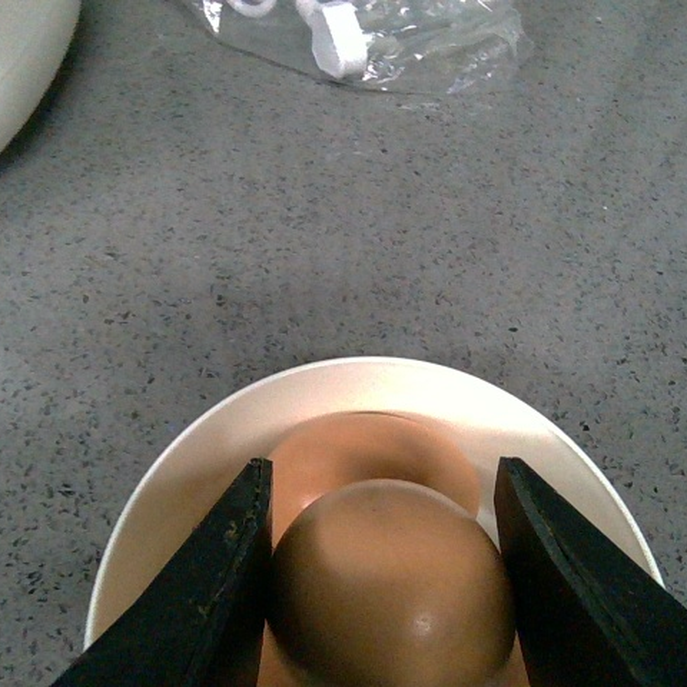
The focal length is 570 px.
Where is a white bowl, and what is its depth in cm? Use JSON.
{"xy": [488, 421], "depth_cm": 13.8}
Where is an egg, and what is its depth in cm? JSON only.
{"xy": [390, 586], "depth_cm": 7.9}
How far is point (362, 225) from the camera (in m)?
0.232
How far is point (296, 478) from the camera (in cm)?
13.1
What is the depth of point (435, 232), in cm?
23.1
